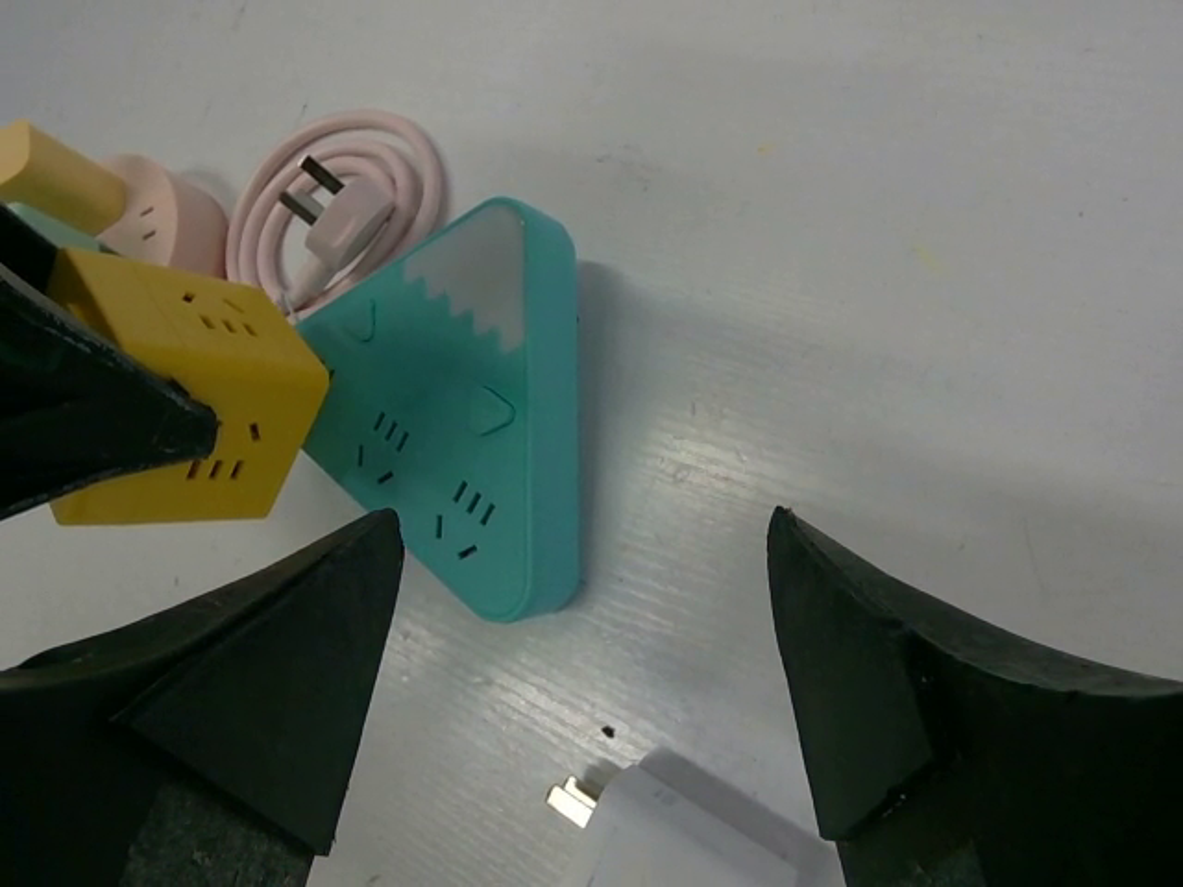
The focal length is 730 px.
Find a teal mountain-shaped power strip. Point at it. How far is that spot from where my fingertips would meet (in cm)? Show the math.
Where the fingertips would meet: at (580, 530), depth ≈ 14.9 cm
Teal mountain-shaped power strip: at (446, 425), depth ≈ 23.4 cm
Ahead = object depth − fingertip depth = 23.4 − 14.9 = 8.5 cm
Right of the fingertips ≈ -4.6 cm
Down from the fingertips ≈ -2.3 cm
Straight-line distance = √(ahead² + right² + down²) = √(8.5² + (-4.6)² + (-2.3)²) = 9.9 cm
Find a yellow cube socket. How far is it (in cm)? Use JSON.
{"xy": [207, 333], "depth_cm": 20.2}
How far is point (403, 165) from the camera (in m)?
0.304
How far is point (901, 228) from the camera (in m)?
0.237
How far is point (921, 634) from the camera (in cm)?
8.5
